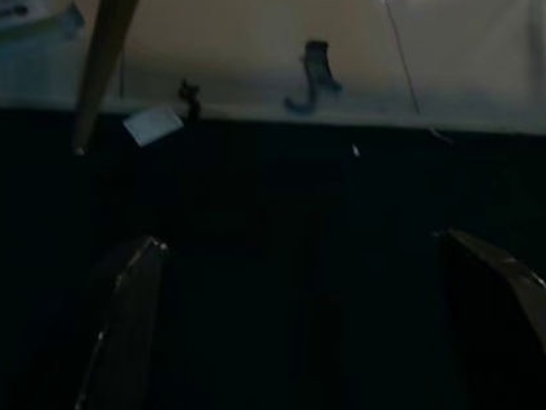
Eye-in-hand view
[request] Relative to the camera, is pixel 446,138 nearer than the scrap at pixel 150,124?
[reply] nope
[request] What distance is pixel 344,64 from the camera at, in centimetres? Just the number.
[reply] 104.3
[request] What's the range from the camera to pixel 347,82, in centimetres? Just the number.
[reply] 102.3
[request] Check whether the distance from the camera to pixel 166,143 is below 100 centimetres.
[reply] yep
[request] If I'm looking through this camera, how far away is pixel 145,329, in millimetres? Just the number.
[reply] 92
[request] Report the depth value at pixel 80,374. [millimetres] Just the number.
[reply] 68
